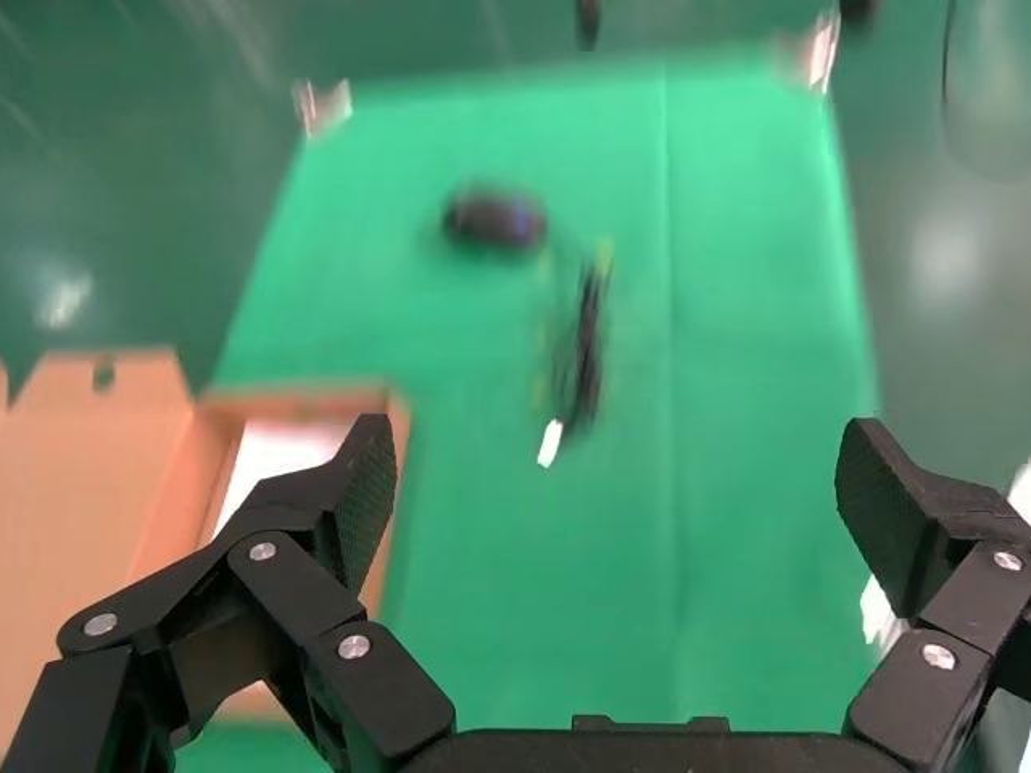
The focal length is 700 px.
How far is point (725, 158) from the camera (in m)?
0.676
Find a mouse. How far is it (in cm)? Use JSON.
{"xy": [493, 218], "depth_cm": 63.9}
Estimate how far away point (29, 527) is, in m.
0.550
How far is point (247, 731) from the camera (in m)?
0.479
